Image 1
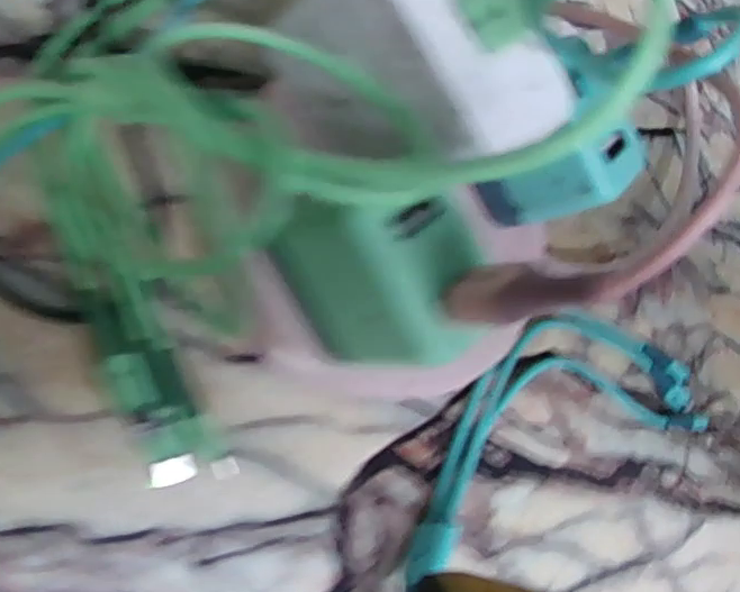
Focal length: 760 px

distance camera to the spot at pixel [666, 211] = 12.3 inches.
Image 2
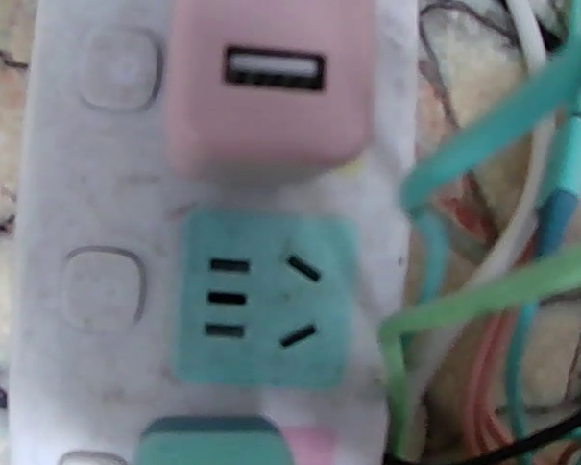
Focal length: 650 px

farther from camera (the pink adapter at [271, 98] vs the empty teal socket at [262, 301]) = The empty teal socket.
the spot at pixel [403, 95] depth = 4.9 inches.
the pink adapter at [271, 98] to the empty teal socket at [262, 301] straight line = 2.2 inches.
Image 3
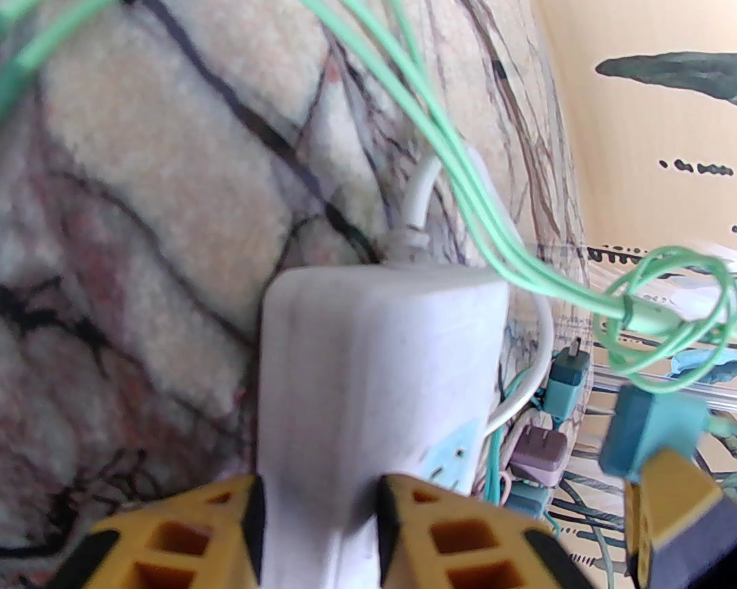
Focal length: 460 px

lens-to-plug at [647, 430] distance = 6.0 inches.
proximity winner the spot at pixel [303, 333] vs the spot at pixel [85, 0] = The spot at pixel [85, 0].
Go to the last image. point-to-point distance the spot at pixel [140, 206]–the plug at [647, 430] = 7.5 inches.
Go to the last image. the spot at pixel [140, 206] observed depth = 2.8 inches.
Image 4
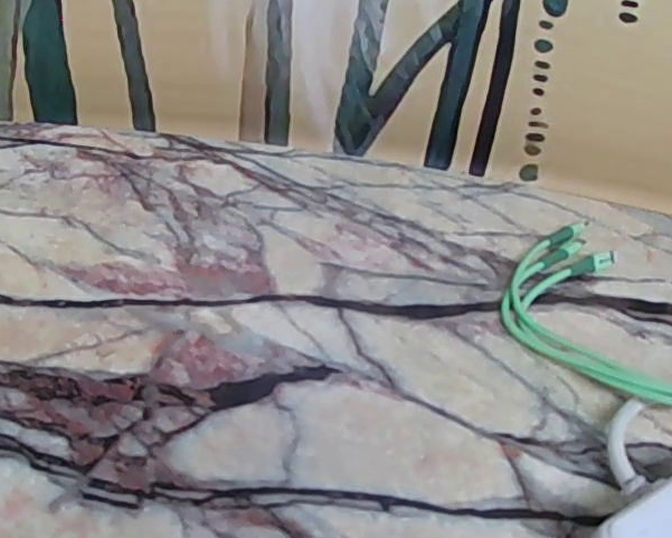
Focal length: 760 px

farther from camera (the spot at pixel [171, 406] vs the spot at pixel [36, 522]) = The spot at pixel [171, 406].
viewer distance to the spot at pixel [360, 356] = 11.4 inches.
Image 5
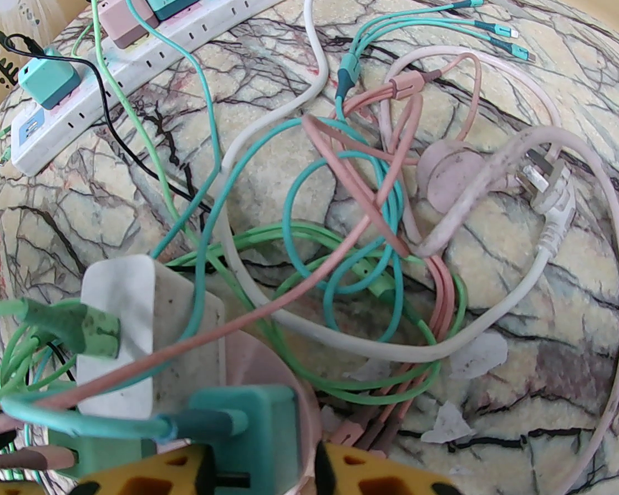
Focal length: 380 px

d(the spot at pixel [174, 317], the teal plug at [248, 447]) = 1.8 inches.
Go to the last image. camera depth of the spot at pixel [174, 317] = 4.2 inches.
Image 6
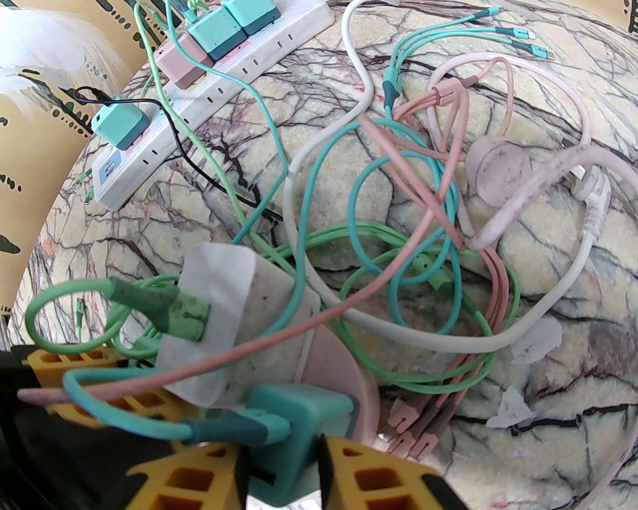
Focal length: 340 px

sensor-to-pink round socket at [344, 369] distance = 4.7 inches.
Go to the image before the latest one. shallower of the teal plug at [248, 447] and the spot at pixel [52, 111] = The teal plug at [248, 447].
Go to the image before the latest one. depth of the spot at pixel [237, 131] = 9.0 inches.
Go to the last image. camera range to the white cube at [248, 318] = 4.0 inches.
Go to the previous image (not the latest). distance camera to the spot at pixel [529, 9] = 9.3 inches.
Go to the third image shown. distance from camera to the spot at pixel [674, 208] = 14.6 inches.
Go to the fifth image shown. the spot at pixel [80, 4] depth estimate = 17.1 inches.
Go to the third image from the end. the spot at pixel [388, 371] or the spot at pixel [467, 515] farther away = The spot at pixel [388, 371].
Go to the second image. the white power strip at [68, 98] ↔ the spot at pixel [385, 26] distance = 2.5 inches.
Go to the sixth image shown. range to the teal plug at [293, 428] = 3.5 inches.
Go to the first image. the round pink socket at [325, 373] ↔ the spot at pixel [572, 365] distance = 4.7 inches.
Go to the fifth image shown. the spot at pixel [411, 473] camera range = 2.7 inches.
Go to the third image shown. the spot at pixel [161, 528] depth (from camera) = 2.6 inches.
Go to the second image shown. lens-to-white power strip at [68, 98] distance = 4.5 inches.
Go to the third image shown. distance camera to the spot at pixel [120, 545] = 2.2 inches.
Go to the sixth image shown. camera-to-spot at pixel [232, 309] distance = 4.0 inches.
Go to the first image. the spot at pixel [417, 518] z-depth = 9.2 inches.
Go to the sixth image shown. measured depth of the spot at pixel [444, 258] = 5.6 inches.
